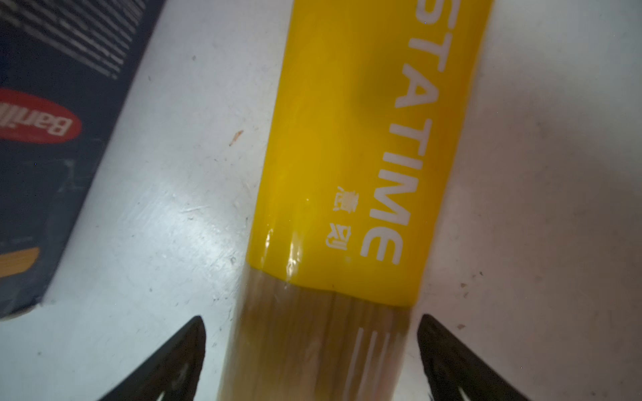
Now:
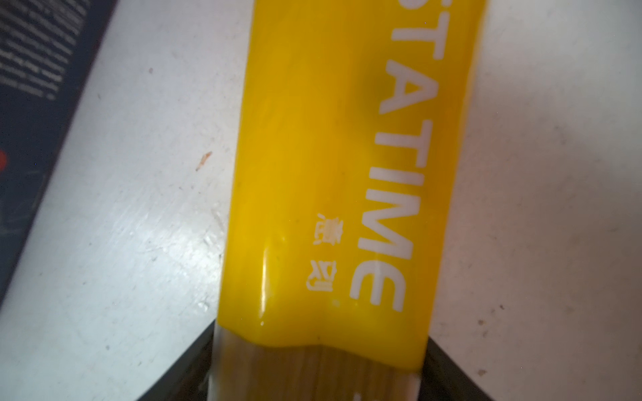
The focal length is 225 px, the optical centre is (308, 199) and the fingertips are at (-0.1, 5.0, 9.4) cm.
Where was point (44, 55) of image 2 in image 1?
[114, 42]
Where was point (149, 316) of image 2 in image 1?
[185, 266]
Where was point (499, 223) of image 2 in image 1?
[483, 203]
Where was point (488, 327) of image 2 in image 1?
[468, 289]
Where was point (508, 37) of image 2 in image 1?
[503, 42]
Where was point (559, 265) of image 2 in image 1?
[531, 240]
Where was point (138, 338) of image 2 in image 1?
[176, 283]
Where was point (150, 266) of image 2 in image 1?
[188, 224]
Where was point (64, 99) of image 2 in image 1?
[122, 79]
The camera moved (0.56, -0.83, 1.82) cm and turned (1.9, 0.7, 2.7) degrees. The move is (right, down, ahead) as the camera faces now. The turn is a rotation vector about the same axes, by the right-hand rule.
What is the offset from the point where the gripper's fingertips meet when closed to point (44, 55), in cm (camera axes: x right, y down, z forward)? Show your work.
Same point in image 1: (114, 42)
Lens distortion: small
Without the rotation = (114, 42) rotated by (-1.9, -0.7, -2.7) degrees = (106, 60)
Shift in x = 106 − 44 = 62 px
Pixels from centre = 106 − 308 = -202 px
Depth = (focal length × move right − pixels from centre × move ahead) / shift = (225 × 0.56 − (-202) × 1.82) / 62 = (126 − (-367.64)) / 62 = 493.64 / 62 = 8.0 cm
Right of the camera ≈ -9.4 cm
Down from the camera ≈ -4.8 cm
Offset = (right, down, depth) − fingertips = (-9.4, -4.8, 8.0) − (-0.1, 5.0, 9.4) = (-9.3, -9.8, -1.4) cm
Between the fingers? no
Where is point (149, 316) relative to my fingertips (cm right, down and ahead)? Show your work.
Same point in image 1: (185, 266)
Lens distortion: small
Without the rotation = (185, 266) rotated by (-1.9, -0.7, -2.7) degrees = (184, 281)
Shift in x = 184 − 149 = 35 px
Pixels from centre = 184 − 308 = -124 px
Depth = (focal length × move right − pixels from centre × move ahead) / shift = (225 × 0.56 − (-124) × 1.82) / 35 = (126 − (-225.68)) / 35 = 351.68 / 35 = 10.0 cm
Right of the camera ≈ -7.0 cm
Down from the camera ≈ 4.9 cm
Offset = (right, down, depth) − fingertips = (-7.0, 4.9, 10.0) − (-0.1, 5.0, 9.4) = (-6.9, -0.1, 0.6) cm
Between the fingers? no
